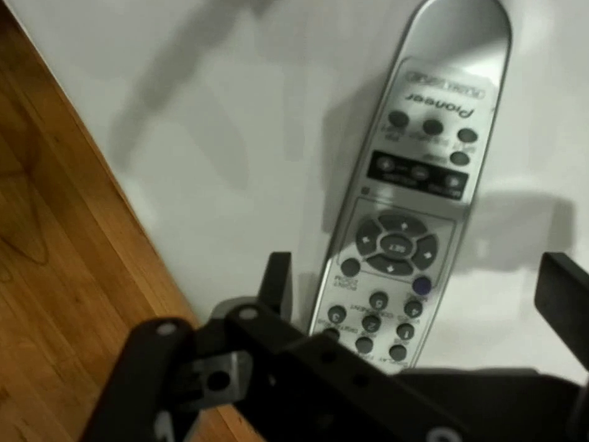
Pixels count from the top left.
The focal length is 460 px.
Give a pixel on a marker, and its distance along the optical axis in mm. I can't see the marker here.
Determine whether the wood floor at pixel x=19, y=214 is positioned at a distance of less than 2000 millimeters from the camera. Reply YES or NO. YES.
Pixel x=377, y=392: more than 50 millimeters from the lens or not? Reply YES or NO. YES.
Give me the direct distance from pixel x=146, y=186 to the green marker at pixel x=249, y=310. There isn't a green marker in this view.
